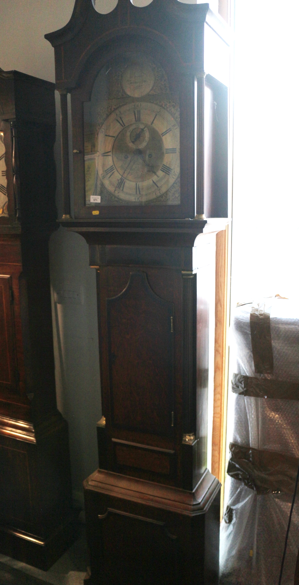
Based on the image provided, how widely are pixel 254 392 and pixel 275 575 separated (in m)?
0.61

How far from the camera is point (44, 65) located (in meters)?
1.89

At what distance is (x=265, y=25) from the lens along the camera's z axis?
5.24 ft

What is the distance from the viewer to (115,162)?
4.53 ft

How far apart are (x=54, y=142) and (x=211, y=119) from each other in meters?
0.76

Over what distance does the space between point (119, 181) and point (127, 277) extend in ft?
1.00

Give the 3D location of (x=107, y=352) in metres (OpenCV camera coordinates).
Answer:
(-0.14, 0.20, 1.53)

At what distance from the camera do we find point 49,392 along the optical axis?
198cm

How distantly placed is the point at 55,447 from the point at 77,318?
57 cm

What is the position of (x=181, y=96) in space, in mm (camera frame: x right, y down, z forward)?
(88, -542, 1246)

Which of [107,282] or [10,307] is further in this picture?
[10,307]

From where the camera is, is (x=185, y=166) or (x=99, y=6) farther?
(x=99, y=6)

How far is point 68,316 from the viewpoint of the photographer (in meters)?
2.04

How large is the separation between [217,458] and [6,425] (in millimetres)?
915

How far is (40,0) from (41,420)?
175cm

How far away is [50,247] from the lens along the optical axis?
203cm

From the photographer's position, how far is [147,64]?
4.24 ft

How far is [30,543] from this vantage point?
1.91 meters

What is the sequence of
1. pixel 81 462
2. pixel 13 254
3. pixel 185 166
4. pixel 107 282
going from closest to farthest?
pixel 185 166 < pixel 107 282 < pixel 13 254 < pixel 81 462

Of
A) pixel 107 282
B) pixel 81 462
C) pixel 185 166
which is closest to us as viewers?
pixel 185 166

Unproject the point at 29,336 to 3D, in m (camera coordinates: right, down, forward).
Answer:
(-0.49, 0.18, 1.85)

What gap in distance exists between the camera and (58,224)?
1.93 meters
